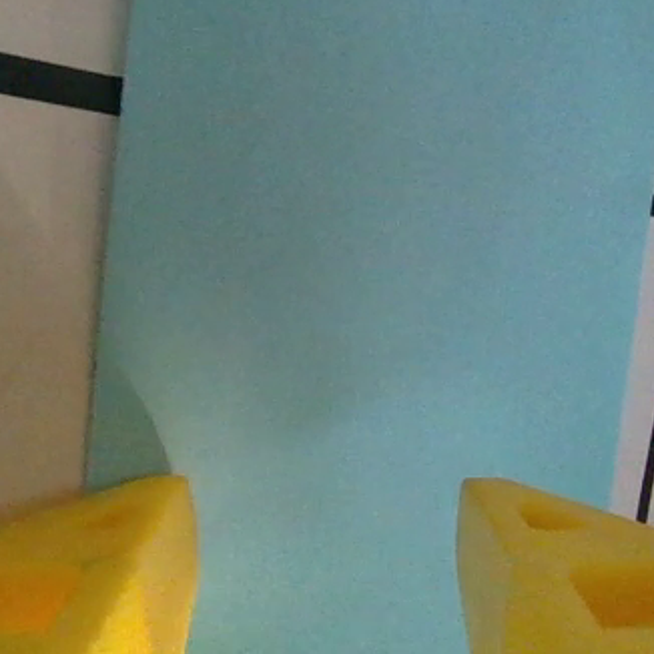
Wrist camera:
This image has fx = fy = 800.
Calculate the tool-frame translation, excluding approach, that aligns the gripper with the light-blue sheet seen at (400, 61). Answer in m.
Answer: right 0.010 meters and up 0.045 meters
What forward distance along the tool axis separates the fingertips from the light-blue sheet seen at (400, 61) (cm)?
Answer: about 3.5 centimeters
